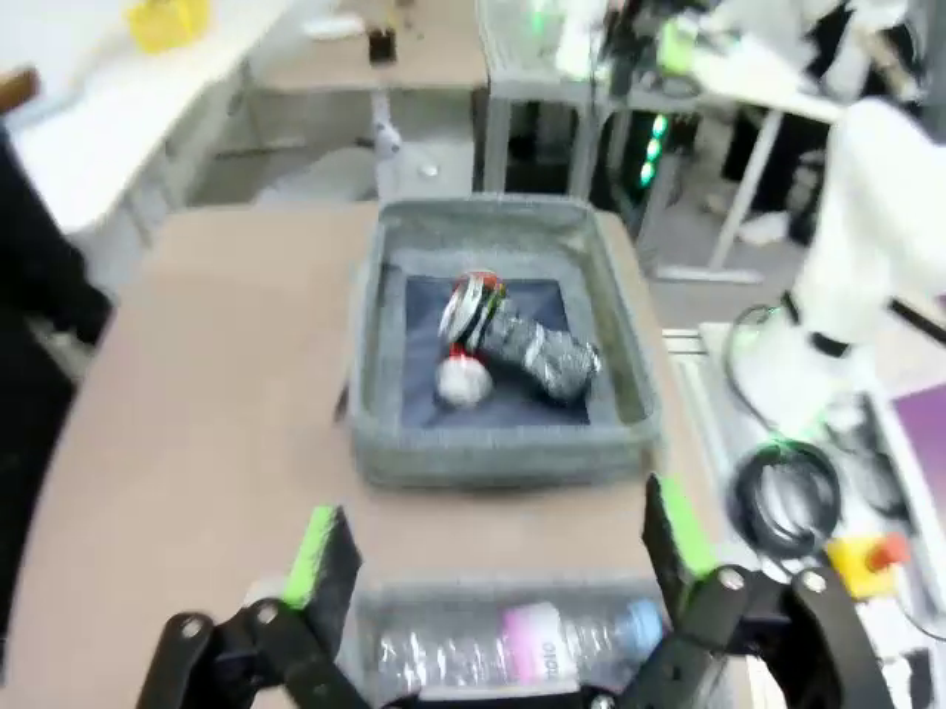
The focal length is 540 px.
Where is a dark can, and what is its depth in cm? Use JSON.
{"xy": [546, 353], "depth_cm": 43.9}
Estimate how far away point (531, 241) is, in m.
0.559
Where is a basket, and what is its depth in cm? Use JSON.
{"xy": [503, 454], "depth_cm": 35.1}
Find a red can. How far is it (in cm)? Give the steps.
Location: (461, 383)
Opposite edges: (440, 367), (485, 397)
Apparent size = sqrt((485 - 440)**2 + (397 - 367)**2) = 54 px
Actual size ~ 4.4 cm
Distance from the camera = focal length * actual size / apparent size = 540 * 4.4 / 54 = 44.0 cm
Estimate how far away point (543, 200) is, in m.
0.521
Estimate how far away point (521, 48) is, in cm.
150.7
